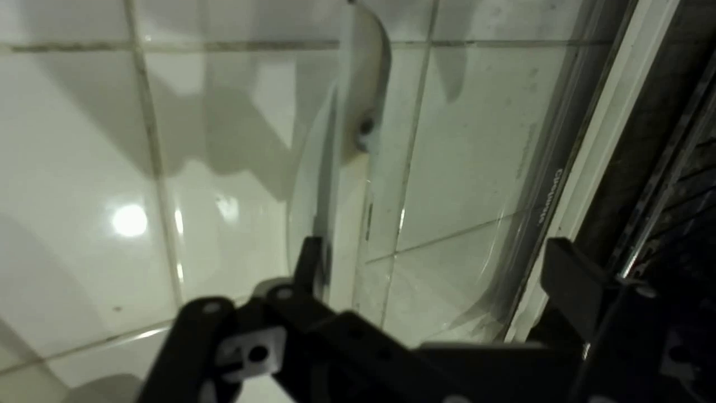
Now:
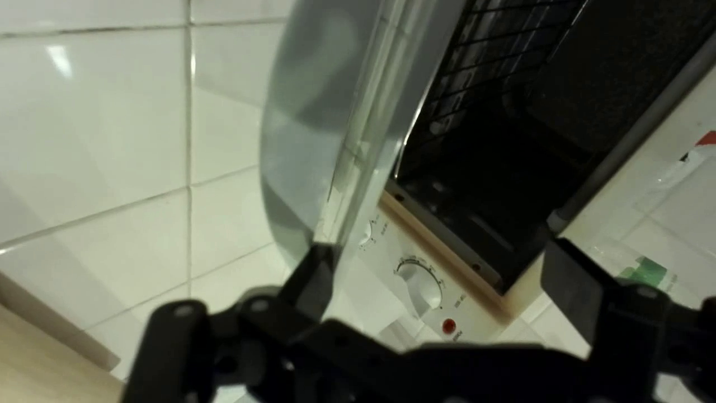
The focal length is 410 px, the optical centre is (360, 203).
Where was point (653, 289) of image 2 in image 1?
on the gripper
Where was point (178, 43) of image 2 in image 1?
[384, 268]
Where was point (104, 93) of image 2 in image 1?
hidden
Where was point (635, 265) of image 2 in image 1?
out of view
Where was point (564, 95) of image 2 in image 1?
out of view
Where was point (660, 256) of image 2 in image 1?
out of view
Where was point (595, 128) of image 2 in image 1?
out of view
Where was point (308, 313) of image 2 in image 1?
on the gripper
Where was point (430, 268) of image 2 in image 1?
out of view
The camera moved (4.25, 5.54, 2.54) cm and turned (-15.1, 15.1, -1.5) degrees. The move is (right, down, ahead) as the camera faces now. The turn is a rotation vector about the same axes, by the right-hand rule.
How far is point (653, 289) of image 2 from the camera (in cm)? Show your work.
Same point in image 1: it moves with the camera, so can't triangulate
Depth ≈ 11.7 cm
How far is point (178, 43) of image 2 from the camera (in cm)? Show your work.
Same point in image 1: (384, 268)
Lens distortion: small
With the camera's turn undone = (384, 268) rotated by (15.1, -15.1, 1.5) degrees = (274, 158)
Disparity in y = 158 - 43 = 115 px
Pixels from centre = 158 - 203 = -45 px
Depth = (focal length * move down - pixels from centre * move ahead) / disparity = (410 * 5.54 - (-45) * 2.54) / 115 = (2271.4 - (-114.3)) / 115 = 2385.7 / 115 = 20.7 cm
